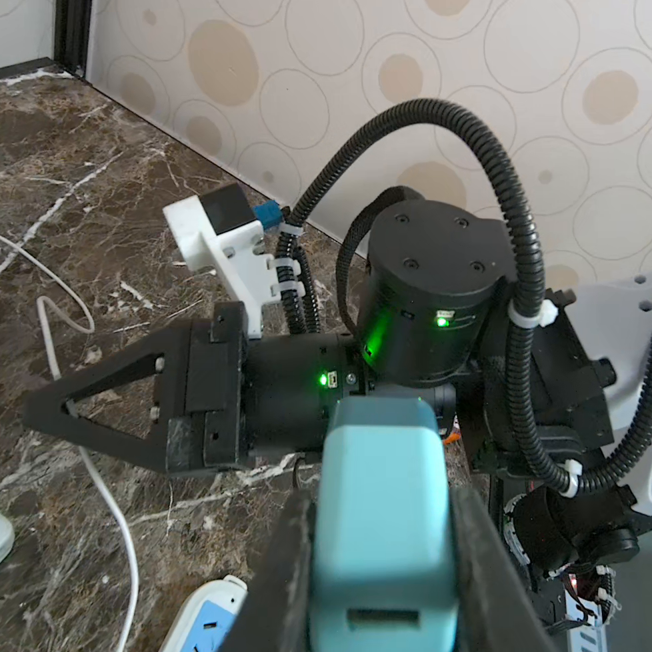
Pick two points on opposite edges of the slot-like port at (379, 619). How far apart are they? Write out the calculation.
Actual size ~ 1.2 cm
Edge pixels: (347, 619), (419, 619)
Size in pixels = 419 - 347 = 72 px
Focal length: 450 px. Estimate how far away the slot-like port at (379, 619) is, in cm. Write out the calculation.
Distance from the camera = focal length * actual size / size in pixels = 450 * 1.2 / 72 = 7.5 cm
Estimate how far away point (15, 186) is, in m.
0.45
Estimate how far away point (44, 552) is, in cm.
28.2
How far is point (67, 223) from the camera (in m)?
0.45
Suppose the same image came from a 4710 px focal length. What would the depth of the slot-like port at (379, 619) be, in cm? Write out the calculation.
Distance from the camera = focal length * actual size / size in pixels = 4710 * 1.2 / 72 = 78.5 cm
